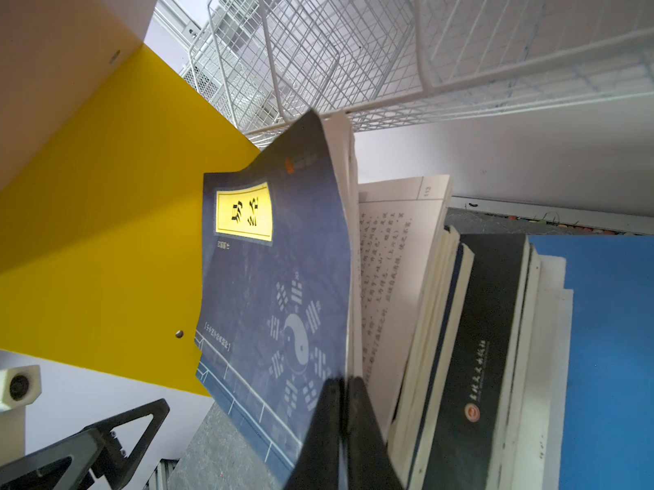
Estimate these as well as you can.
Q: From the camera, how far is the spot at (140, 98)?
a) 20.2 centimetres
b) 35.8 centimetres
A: a)
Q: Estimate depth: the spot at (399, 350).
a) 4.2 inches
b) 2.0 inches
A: a)
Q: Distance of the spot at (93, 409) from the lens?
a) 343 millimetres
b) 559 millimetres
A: b)
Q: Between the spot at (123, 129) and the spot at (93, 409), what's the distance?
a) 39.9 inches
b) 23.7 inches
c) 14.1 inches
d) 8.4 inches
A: b)
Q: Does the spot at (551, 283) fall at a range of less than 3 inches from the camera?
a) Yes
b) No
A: b)
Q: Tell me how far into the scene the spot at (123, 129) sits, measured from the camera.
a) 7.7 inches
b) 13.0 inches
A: a)
